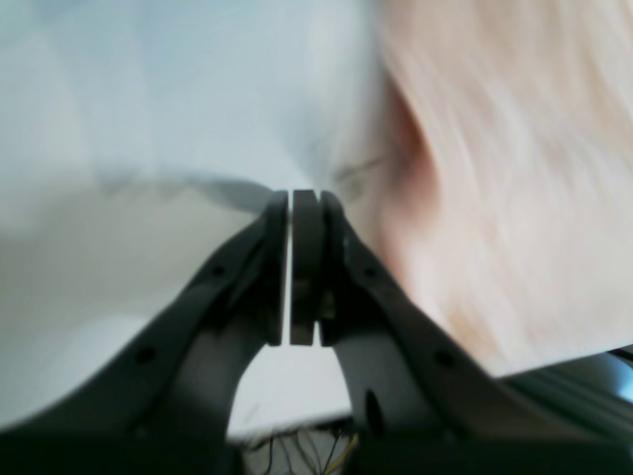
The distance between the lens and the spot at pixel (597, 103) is 7.2 in.
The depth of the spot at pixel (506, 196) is 6.5 in.
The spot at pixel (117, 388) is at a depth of 2.1 in.
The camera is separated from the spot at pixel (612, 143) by 7.7 in.
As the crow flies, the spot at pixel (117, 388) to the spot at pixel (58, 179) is 2.4 in.
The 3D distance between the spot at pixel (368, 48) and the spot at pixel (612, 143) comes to 6.3 in.
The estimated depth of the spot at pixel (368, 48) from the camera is 4.7 in.
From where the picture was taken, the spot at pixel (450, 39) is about 5.3 in away.
